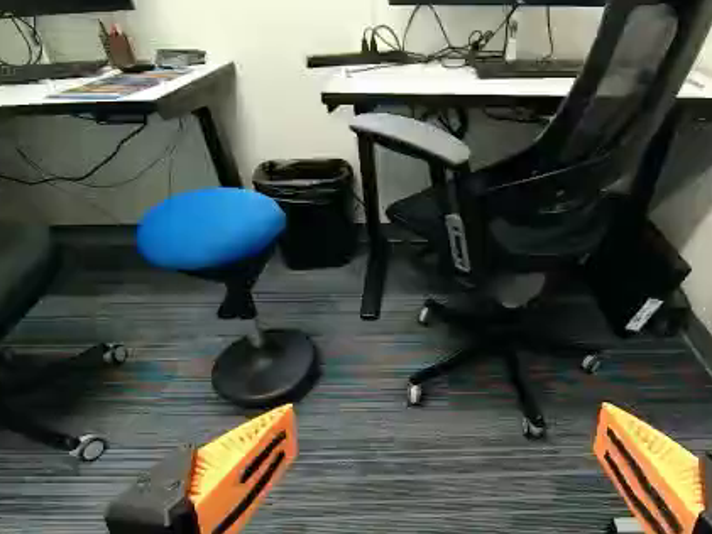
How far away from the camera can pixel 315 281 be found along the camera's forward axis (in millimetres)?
1817

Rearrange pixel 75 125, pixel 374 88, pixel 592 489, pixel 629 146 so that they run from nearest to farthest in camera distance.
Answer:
pixel 629 146
pixel 592 489
pixel 374 88
pixel 75 125

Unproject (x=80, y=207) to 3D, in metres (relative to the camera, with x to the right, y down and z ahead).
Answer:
(-1.241, -0.256, 2.178)

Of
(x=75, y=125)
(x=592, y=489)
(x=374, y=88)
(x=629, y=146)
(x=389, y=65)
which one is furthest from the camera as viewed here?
(x=75, y=125)

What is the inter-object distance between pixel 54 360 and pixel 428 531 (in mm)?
1398

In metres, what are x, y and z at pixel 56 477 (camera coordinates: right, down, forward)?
(-0.790, 0.566, 1.158)

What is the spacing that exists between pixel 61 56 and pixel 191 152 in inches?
19.47

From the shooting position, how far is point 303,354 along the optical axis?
1334 mm

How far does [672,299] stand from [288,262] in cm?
156.5

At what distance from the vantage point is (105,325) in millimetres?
1708

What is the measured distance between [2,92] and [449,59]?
1.37 metres

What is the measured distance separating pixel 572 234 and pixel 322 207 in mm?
1077

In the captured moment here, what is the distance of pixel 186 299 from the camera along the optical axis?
1.80 metres

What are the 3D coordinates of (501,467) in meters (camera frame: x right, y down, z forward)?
(0.385, 0.537, 0.970)

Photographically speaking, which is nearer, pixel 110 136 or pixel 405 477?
pixel 405 477

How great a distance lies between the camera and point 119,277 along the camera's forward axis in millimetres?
1990

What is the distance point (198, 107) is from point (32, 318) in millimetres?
1061

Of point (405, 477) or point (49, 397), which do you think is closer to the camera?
point (405, 477)

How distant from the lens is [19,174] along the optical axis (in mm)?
2108

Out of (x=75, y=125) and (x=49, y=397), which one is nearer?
(x=49, y=397)

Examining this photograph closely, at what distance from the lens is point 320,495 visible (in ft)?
3.25

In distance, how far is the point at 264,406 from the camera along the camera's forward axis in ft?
4.14

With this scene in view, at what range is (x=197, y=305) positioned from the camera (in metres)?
1.76
